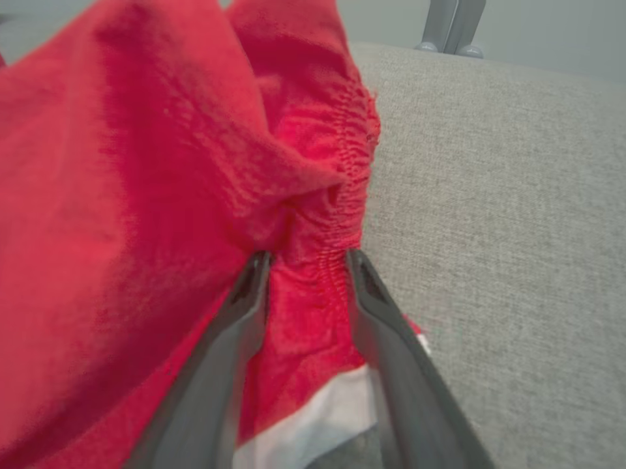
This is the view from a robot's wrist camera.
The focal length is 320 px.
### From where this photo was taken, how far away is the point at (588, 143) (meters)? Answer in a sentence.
Measured from the camera, the point at (588, 143) is 0.167 meters away.

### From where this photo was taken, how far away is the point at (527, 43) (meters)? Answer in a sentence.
Measured from the camera, the point at (527, 43) is 0.451 meters away.

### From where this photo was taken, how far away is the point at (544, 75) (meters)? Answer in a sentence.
Measured from the camera, the point at (544, 75) is 0.221 meters away.

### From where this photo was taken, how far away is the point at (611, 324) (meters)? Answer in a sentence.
Measured from the camera, the point at (611, 324) is 0.112 meters away.

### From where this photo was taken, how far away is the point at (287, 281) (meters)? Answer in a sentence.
Measured from the camera, the point at (287, 281) is 0.113 meters away.

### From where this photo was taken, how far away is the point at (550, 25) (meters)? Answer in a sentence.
Measured from the camera, the point at (550, 25) is 0.428 meters away.

